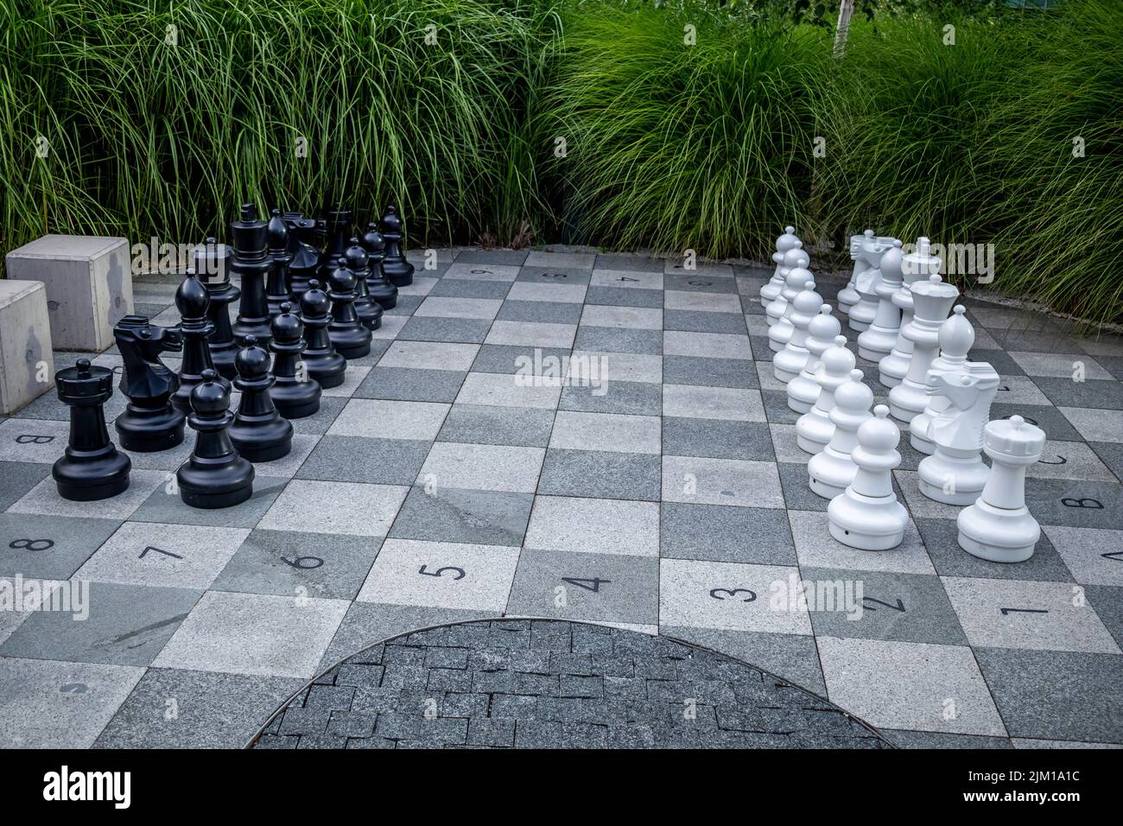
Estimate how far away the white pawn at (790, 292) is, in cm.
479.3
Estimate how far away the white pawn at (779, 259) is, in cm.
530.9
